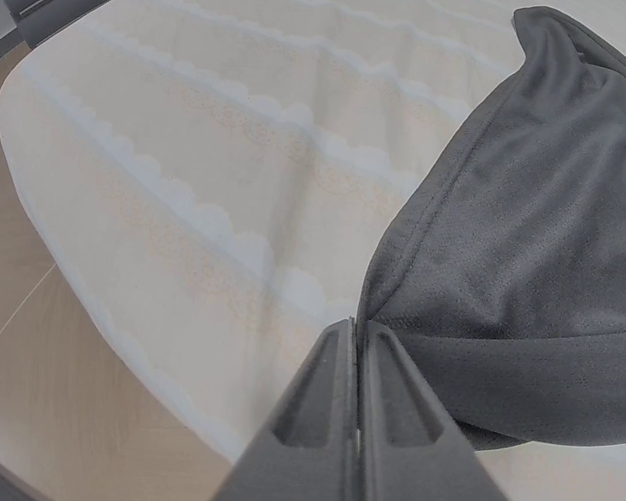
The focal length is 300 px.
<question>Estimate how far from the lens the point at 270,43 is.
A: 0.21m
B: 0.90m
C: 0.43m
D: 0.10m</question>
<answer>A</answer>
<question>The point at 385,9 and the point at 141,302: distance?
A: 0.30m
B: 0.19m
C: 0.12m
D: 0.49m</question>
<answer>A</answer>
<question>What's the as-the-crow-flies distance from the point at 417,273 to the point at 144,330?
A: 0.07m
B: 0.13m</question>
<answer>B</answer>
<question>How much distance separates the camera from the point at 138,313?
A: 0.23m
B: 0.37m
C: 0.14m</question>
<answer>C</answer>
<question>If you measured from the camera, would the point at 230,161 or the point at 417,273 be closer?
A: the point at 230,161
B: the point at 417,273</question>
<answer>B</answer>
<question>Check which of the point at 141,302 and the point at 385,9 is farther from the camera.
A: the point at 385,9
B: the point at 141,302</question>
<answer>A</answer>
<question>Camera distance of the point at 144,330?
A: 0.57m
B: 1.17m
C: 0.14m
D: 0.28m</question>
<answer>C</answer>
